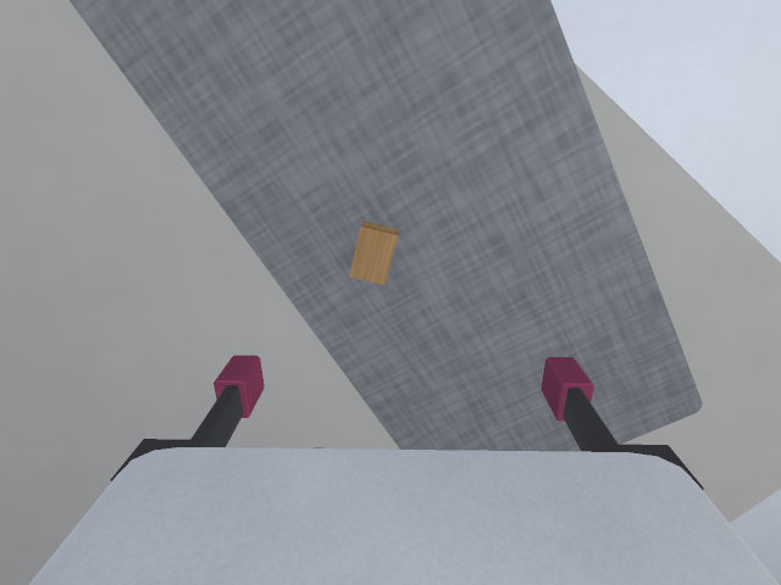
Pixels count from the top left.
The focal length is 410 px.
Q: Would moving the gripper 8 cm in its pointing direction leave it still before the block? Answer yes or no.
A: yes
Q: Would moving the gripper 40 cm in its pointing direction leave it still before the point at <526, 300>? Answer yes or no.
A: no
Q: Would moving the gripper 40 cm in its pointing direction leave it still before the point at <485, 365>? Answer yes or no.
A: no
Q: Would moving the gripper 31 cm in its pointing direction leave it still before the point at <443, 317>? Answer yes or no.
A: no
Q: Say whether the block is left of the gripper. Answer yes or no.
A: yes
